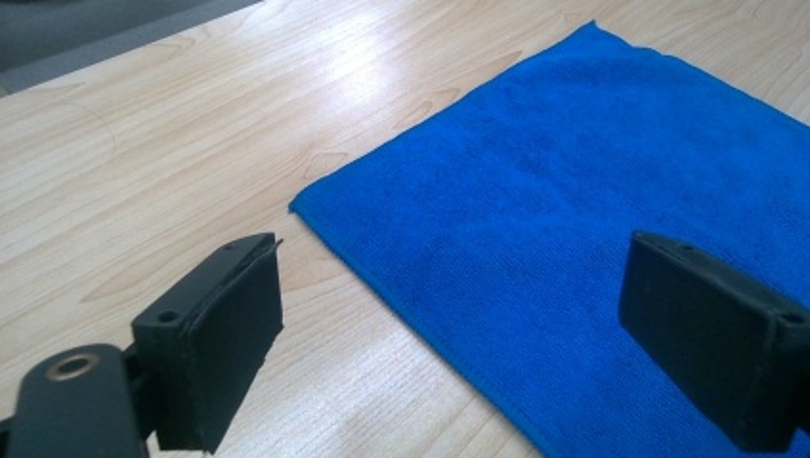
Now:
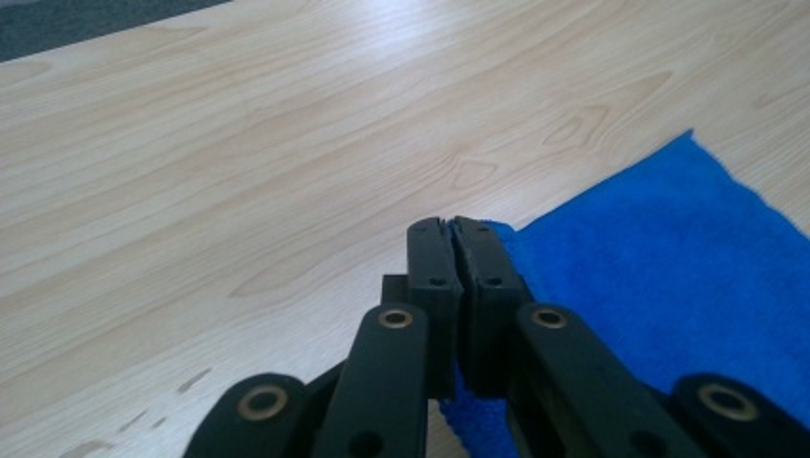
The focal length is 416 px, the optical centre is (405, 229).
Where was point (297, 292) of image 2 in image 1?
[147, 289]
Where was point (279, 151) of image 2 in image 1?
[141, 173]
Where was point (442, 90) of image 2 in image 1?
[298, 100]
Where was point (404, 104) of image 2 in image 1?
[261, 116]
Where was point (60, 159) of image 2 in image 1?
out of view
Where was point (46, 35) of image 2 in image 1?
out of view
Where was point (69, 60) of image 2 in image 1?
out of view
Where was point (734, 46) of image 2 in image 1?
[582, 22]
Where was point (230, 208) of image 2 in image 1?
[90, 227]
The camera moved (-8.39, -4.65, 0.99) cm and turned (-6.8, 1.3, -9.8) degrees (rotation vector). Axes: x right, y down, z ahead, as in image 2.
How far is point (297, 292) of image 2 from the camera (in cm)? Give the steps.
Match in image 1: (147, 289)
Lens distortion: small
Corrected for the turn = (147, 289) rotated by (6.8, -1.3, 9.8) degrees = (132, 194)
Shift in x = 132 − 297 = -165 px
Pixels from centre = 132 − 405 = -273 px
Depth = (focal length × move right − pixels from centre × move ahead) ÷ shift = (416 × (-8.39) − (-273) × 0.99) ÷ (-165) = (-3490.24 − (-270.27)) ÷ (-165) = -3219.97 ÷ (-165) = 19.5 cm
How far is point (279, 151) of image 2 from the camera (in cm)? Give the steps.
Match in image 1: (141, 173)
Lens distortion: small
Corrected for the turn = (141, 173) rotated by (6.8, -1.3, 9.8) degrees = (138, 73)
Shift in x = 138 − 279 = -141 px
Pixels from centre = 138 − 405 = -267 px
Depth = (focal length × move right − pixels from centre × move ahead) ÷ shift = (416 × (-8.39) − (-267) × 0.99) ÷ (-141) = (-3490.24 − (-264.33)) ÷ (-141) = -3225.91 ÷ (-141) = 22.9 cm
